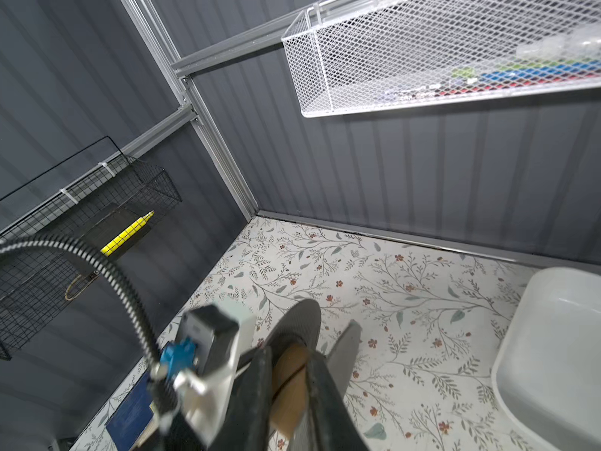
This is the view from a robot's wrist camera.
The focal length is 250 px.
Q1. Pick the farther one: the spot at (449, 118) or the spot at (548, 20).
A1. the spot at (449, 118)

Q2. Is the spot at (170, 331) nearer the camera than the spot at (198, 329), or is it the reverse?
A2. the spot at (198, 329)

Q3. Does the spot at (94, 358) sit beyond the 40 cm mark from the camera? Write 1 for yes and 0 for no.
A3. 1

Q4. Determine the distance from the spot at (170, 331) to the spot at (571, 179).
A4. 86.1 cm

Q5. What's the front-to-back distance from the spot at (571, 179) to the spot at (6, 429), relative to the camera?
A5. 8.1 cm

